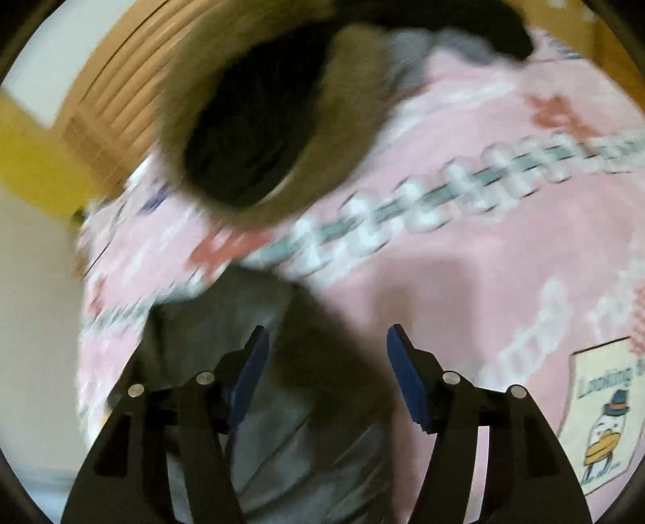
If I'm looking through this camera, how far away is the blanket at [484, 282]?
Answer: ~6.8 inches.
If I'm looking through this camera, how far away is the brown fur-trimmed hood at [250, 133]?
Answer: ~10.0 inches.
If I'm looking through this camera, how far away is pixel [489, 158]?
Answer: ~7.8 inches.
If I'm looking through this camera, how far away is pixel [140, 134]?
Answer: ~23.6 inches.
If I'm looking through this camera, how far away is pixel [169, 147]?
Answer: ~10.1 inches.
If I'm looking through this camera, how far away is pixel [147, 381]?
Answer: ~10.2 inches.
